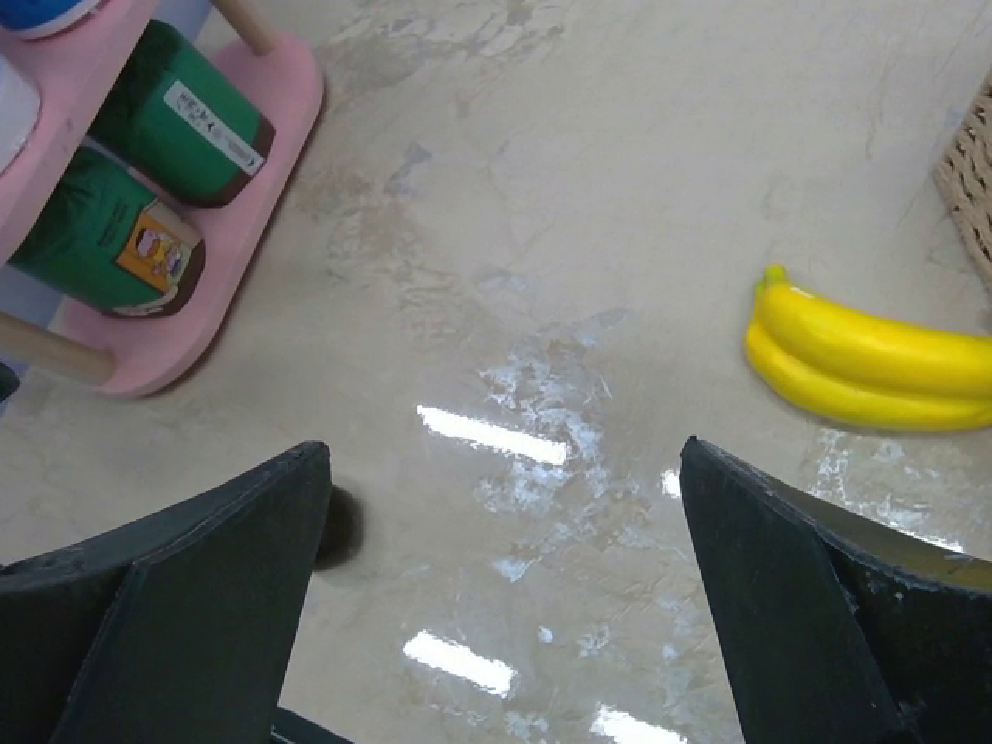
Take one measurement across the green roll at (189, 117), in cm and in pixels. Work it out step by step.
Real size: about 10.6 cm
Endpoints: (147, 176), (221, 73)
Size in the image = sqrt((221 - 147)^2 + (176 - 73)^2) = 127 px
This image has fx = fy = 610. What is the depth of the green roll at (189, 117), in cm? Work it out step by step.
Depth = focal length * real size / size in the image = 610 * 10.6 / 127 = 50.9 cm
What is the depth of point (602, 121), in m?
0.50
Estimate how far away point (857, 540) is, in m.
0.08
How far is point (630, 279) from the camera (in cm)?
45.2
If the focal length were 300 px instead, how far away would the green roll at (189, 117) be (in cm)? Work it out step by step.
Depth = focal length * real size / size in the image = 300 * 10.6 / 127 = 25.0 cm
